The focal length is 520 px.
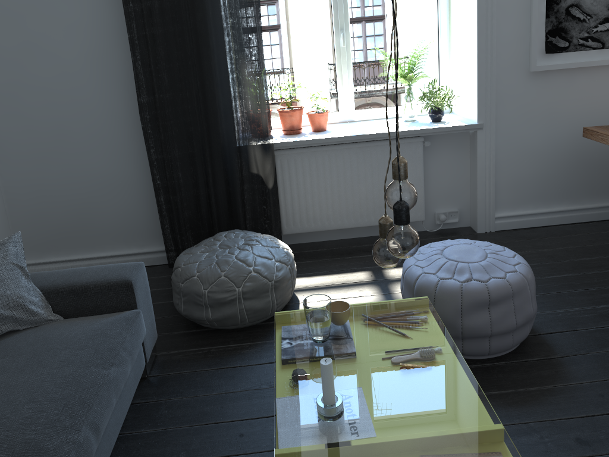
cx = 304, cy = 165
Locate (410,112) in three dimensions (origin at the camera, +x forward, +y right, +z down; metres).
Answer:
(3.67, 0.74, -0.37)

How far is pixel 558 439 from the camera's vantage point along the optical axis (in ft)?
5.97

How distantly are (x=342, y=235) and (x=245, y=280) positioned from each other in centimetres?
126

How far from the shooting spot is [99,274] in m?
2.29

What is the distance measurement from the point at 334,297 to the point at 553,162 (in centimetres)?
181

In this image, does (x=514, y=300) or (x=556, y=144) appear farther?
(x=556, y=144)

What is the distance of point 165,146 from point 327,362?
210cm

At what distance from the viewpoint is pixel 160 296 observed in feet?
10.2

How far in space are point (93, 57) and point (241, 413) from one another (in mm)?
2263

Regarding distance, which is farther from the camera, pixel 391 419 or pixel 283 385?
pixel 283 385

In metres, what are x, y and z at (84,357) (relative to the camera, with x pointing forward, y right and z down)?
(1.86, -0.78, 0.68)

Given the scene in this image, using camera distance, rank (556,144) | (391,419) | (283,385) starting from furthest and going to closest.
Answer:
1. (283,385)
2. (391,419)
3. (556,144)

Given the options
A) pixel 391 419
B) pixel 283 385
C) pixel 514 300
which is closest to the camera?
pixel 514 300

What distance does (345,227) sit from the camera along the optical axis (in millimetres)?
3599

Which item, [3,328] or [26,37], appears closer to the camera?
[3,328]

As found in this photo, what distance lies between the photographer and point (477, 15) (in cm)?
326

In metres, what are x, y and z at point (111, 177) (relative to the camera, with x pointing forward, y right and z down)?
(3.41, -1.26, 0.08)

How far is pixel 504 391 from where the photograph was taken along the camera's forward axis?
2079 mm

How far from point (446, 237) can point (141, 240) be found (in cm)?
207

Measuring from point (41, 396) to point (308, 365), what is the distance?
9.90 meters

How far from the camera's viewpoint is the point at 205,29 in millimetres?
3092

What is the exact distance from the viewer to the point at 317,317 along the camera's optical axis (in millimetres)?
1757

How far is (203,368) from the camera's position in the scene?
238 centimetres
